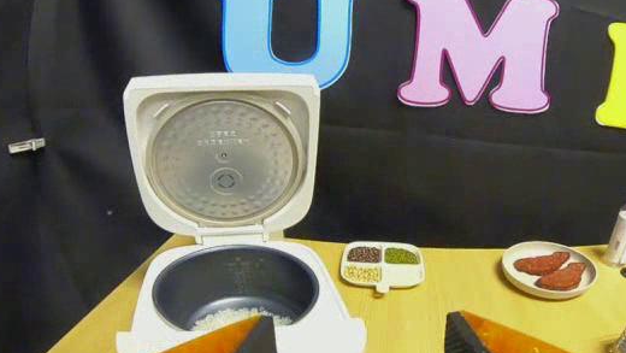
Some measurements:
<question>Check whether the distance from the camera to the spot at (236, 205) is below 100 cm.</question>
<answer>yes</answer>
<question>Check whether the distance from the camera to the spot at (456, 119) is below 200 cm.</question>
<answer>yes</answer>
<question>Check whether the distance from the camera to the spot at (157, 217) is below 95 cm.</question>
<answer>yes</answer>
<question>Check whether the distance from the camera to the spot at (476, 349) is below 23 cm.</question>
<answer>yes</answer>
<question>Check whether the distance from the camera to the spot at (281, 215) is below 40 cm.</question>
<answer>no</answer>
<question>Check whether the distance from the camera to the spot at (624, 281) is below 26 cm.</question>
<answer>no</answer>
